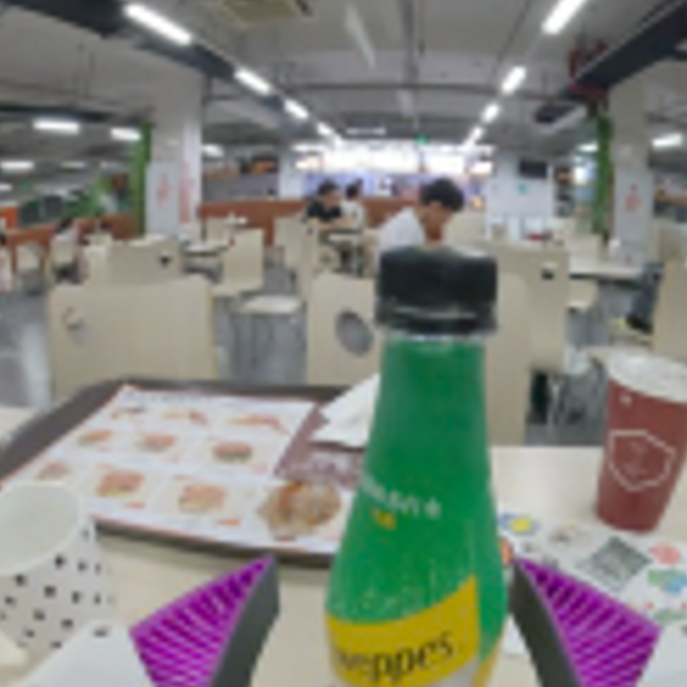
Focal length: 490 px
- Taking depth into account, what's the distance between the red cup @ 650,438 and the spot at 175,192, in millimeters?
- 7317 millimeters
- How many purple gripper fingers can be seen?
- There are two purple gripper fingers.
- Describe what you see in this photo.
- A green bottle with a black cap stands at the front of a table in a large dining hall, between two purple and dark gripper fingers. A dark tray with a printed paper liner and some cups are also on the table. Behind it are rows of pale chairs and tables, with a few people seated under long ceiling lights.
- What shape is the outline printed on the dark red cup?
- It is a hexagon.
